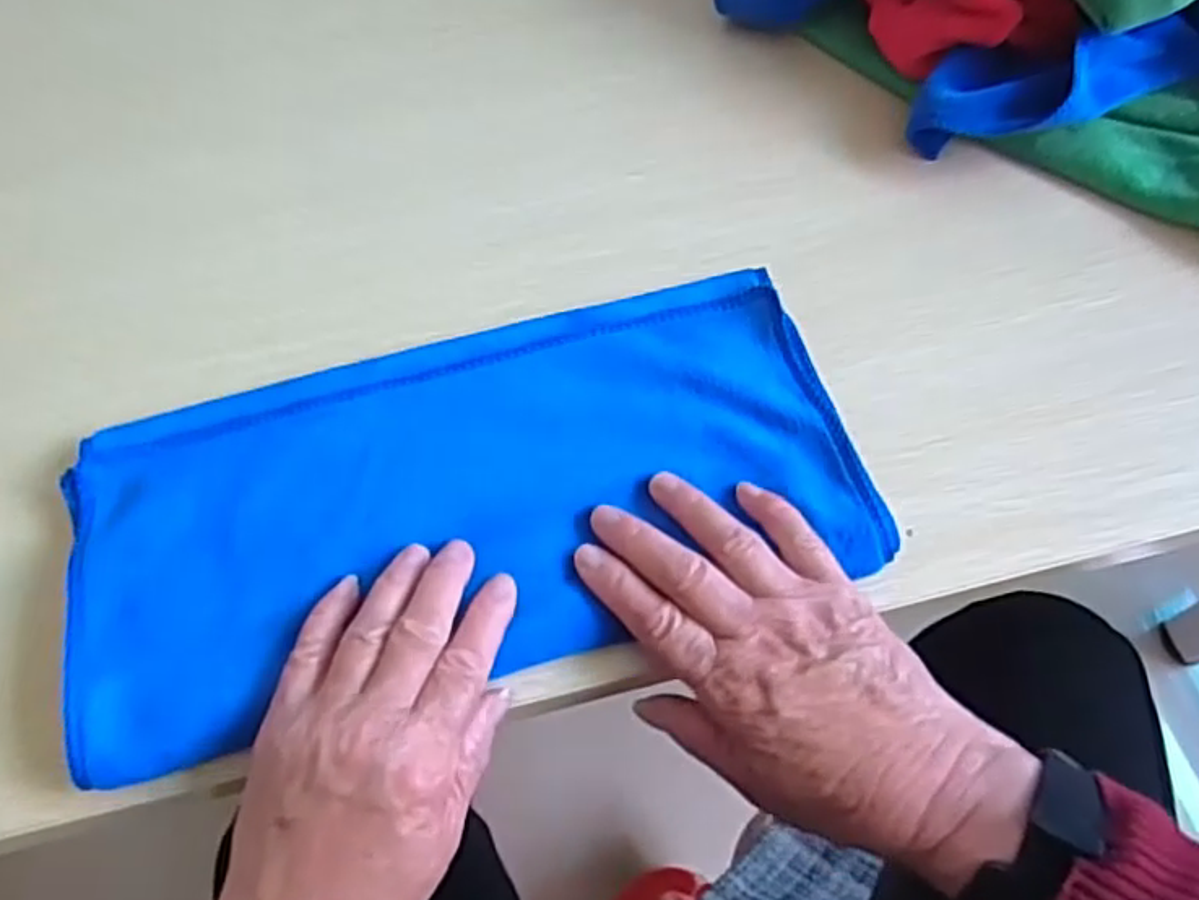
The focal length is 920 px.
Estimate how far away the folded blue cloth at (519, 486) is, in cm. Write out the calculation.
Edges: (64, 628), (836, 406)
Physical size: about 35.2 cm
Size in pixels = sqrt((836 - 64)^2 + (628 - 406)^2) = 803 px
Depth = focal length * physical size / size in pixels = 920 * 35.2 / 803 = 40.3 cm
